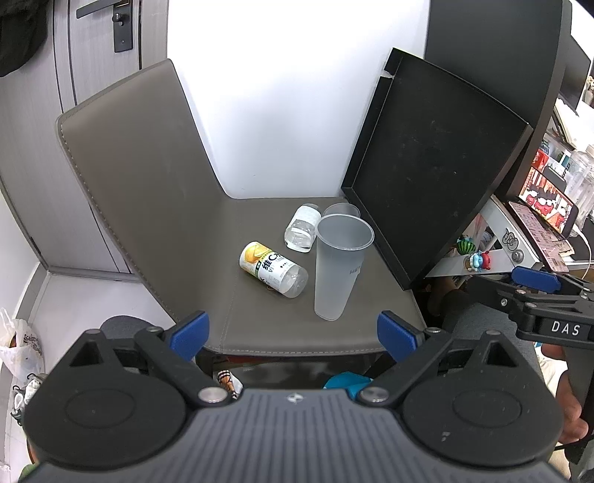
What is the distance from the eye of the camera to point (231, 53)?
0.477m

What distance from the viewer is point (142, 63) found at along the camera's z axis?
1.495 ft

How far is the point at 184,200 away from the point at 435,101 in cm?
53.0

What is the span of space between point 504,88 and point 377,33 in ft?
1.029

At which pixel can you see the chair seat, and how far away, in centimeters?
(259, 319), 51.8 centimeters

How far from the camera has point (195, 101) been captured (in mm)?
548

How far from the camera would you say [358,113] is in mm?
625

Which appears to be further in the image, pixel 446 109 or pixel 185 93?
pixel 185 93

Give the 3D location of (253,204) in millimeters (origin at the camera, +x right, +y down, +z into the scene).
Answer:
(-116, -136, 730)

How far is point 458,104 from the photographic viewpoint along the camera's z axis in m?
0.403

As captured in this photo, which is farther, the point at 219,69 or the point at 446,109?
the point at 219,69

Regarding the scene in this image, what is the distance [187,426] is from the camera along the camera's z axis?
5.0 cm

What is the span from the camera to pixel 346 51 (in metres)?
0.499

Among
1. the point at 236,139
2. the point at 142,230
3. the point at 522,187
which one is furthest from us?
the point at 236,139

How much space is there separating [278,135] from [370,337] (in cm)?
51.1

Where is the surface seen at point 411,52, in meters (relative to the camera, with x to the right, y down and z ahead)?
(0.269, -0.481, 0.496)

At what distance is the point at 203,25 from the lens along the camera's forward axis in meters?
0.414

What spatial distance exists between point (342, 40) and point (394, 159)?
0.306 meters
